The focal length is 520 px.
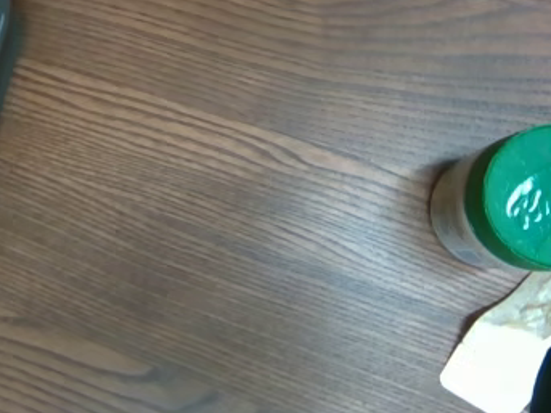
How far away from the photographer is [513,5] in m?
0.339

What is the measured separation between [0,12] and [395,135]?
248mm

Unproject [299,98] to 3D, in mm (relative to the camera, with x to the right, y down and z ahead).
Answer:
(14, -68, 332)

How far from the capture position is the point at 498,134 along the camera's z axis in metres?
0.330

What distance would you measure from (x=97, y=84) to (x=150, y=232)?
105 mm

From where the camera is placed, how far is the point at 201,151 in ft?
1.080

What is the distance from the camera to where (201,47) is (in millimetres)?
336

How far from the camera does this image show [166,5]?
13.34 inches

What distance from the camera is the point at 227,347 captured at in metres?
0.317

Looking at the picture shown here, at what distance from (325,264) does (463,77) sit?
0.144 m

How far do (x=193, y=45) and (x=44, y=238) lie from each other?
15.9 cm

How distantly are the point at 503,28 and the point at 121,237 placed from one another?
273 millimetres

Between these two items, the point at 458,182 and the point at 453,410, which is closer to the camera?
the point at 458,182

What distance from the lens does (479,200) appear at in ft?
0.799

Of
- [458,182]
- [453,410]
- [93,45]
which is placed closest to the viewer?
[458,182]

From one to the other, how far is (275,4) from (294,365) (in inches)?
8.99

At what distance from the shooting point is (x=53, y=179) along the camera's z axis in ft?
1.075

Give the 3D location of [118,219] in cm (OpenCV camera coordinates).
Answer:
(-10.1, 0.8, 32.5)

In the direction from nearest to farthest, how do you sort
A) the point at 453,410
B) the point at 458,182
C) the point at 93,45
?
1. the point at 458,182
2. the point at 453,410
3. the point at 93,45

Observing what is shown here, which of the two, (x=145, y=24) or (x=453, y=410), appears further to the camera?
(x=145, y=24)

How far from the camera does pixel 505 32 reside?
0.337 m

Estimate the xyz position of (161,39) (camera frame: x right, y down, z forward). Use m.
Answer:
(-0.075, -0.110, 0.337)

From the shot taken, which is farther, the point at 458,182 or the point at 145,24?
the point at 145,24
